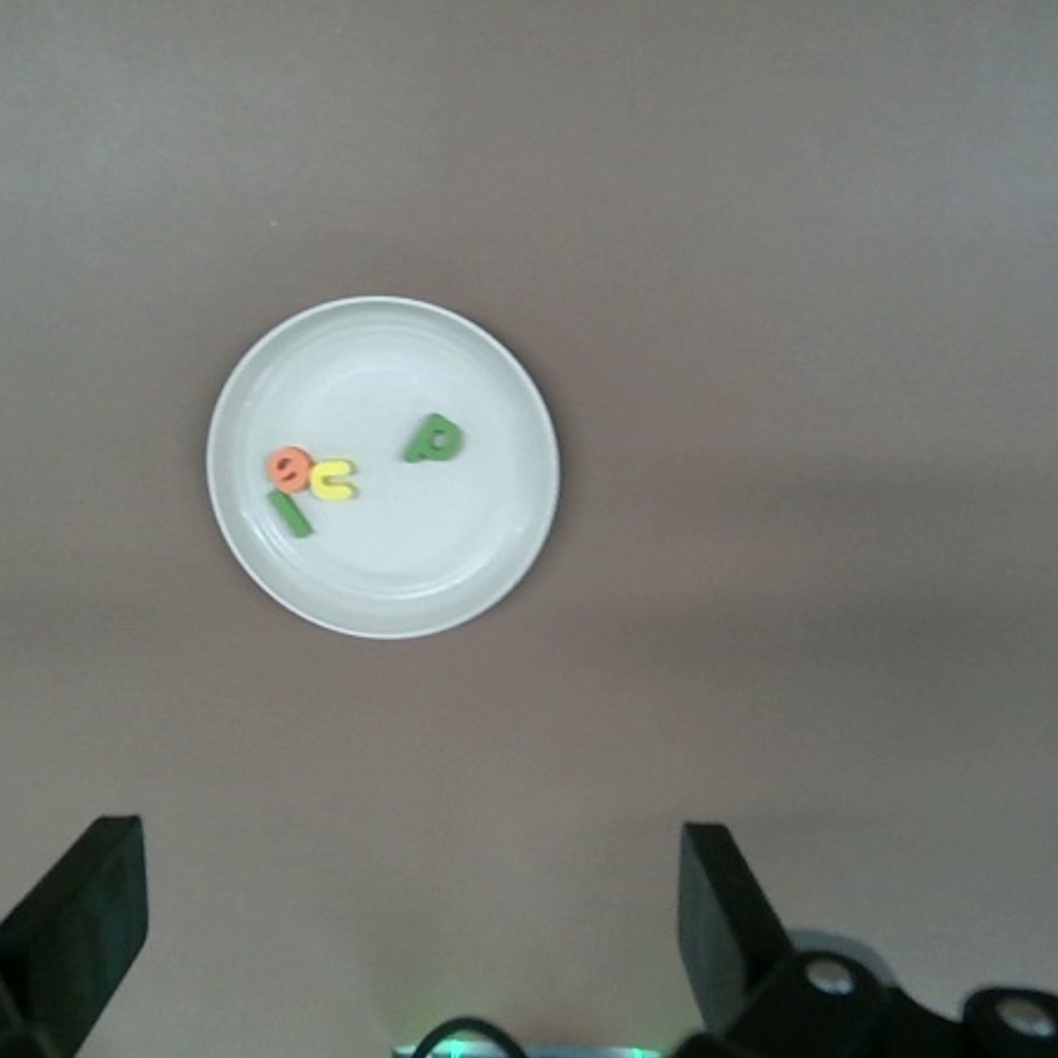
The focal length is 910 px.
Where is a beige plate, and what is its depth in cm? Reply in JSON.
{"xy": [384, 332], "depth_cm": 51.2}
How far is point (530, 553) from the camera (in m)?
0.531
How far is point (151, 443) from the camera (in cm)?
54.1
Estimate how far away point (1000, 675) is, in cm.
56.7
